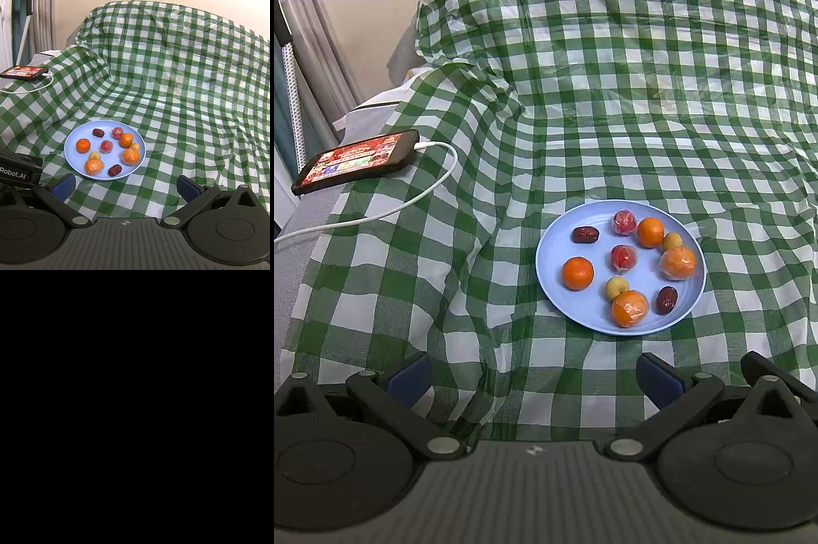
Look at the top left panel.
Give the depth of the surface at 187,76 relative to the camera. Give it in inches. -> 24.7
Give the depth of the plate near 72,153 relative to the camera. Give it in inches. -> 14.1
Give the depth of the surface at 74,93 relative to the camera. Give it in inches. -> 19.5
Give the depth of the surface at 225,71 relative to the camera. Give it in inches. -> 22.7
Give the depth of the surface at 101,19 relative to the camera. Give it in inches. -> 22.6
